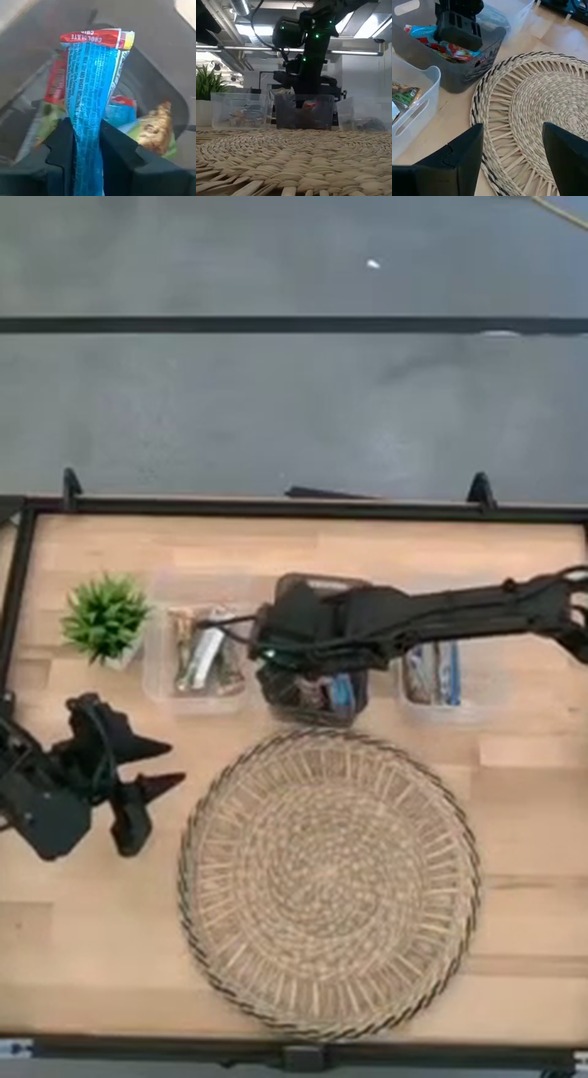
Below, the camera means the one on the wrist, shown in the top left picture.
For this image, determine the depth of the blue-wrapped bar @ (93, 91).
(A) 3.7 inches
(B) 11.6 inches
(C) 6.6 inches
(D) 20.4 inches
(A) 3.7 inches

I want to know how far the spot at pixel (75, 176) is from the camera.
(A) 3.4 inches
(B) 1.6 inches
(A) 3.4 inches

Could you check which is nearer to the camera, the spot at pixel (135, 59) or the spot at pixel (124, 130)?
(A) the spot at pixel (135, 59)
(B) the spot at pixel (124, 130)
(B) the spot at pixel (124, 130)

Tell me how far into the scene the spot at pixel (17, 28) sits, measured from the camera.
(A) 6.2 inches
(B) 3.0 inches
(A) 6.2 inches

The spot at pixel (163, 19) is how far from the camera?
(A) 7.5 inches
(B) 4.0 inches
(A) 7.5 inches

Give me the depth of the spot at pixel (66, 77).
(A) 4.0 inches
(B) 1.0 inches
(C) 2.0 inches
(A) 4.0 inches

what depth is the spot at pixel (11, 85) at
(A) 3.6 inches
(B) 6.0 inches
(B) 6.0 inches

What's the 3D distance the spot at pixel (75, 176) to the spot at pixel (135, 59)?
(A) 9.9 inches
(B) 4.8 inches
(B) 4.8 inches

